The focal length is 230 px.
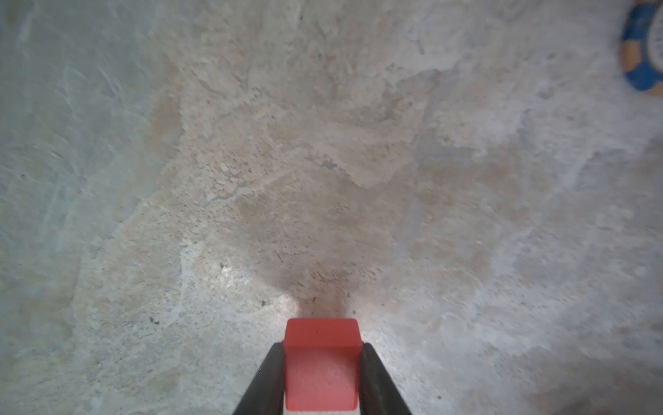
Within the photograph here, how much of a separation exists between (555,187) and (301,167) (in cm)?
11.1

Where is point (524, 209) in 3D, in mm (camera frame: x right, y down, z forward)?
(91, -5, 103)

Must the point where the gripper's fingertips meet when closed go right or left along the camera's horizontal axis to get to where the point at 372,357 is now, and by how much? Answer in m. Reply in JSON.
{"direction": "right", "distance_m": 0.019}

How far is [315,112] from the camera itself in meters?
0.10

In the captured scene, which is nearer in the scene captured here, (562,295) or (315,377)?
(315,377)

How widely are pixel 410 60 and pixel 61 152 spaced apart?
0.15 m

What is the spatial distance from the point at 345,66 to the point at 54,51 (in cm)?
11.4

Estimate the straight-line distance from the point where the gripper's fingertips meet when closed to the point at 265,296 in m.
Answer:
0.04

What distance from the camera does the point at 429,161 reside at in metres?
0.10

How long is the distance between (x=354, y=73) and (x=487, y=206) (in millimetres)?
79

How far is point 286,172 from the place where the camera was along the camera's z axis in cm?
10.1

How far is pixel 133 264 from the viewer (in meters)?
0.11

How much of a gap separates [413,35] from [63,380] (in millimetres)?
241

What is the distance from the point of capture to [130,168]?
10.2 centimetres

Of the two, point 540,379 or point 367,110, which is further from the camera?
point 540,379

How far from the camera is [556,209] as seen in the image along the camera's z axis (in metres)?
0.10

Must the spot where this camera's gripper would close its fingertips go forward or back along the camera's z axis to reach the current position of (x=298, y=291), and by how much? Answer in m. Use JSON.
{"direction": "forward", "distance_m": 0.020}

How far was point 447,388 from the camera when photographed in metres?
0.13

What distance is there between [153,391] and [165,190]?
110 mm

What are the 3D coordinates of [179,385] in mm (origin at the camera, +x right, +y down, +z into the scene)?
(-79, 87, 131)

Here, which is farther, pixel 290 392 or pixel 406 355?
pixel 406 355

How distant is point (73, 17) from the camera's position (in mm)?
88

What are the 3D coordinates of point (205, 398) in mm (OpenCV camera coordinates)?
(-65, 95, 133)

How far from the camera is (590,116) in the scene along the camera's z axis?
0.09 metres

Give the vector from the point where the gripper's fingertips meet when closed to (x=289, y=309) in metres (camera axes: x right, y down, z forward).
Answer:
(-0.014, -0.009, 0.023)
